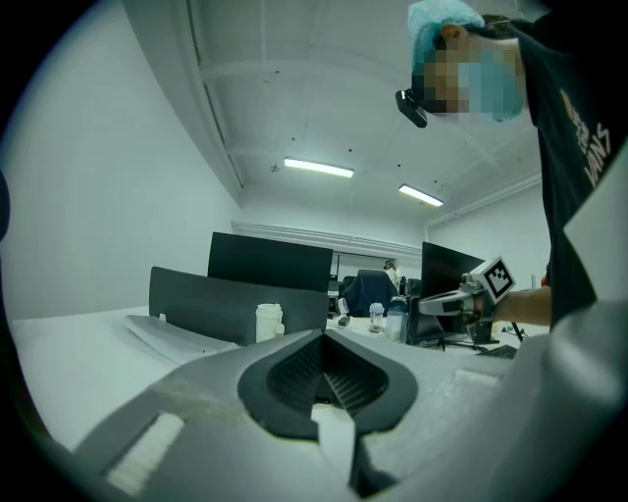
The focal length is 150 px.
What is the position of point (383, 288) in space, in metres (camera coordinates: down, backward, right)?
(0.316, -1.278, 0.607)

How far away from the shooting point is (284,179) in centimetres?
320.2

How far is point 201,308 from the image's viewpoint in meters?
0.467

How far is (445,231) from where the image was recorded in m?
2.944

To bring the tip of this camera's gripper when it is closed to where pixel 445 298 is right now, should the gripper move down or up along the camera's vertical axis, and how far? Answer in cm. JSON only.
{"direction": "down", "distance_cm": 2.9}

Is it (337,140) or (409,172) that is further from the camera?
(409,172)

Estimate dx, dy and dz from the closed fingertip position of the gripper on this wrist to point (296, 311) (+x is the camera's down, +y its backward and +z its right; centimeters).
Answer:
(15.7, -41.3, -8.3)

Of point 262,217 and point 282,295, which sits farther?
point 262,217

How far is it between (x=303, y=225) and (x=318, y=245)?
569 mm

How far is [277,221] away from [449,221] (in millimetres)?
4165

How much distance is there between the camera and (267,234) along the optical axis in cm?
311.3

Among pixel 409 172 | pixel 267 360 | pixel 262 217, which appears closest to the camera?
pixel 267 360

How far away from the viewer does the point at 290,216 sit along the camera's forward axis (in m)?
3.256

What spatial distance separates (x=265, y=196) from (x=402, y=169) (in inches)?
120.67

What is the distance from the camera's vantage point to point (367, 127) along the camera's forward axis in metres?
1.836

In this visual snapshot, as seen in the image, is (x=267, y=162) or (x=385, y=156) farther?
(x=267, y=162)

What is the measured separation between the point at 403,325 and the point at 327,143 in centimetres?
283.6

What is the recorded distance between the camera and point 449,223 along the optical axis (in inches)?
112.32

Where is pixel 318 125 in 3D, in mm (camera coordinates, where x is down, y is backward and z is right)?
(-2077, -1914, 18)

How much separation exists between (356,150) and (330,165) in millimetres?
696

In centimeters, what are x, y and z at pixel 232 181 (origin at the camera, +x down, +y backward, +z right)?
(-155.2, -270.5, -181.2)

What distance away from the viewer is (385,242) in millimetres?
3219

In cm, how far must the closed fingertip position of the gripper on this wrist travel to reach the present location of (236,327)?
53.4

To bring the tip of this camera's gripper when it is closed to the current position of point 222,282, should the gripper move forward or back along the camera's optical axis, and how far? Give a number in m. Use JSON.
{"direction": "forward", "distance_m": 0.384}

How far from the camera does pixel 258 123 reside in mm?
1892

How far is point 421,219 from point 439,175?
157.7cm

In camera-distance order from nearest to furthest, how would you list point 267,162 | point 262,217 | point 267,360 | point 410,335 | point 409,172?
point 267,360, point 410,335, point 409,172, point 267,162, point 262,217
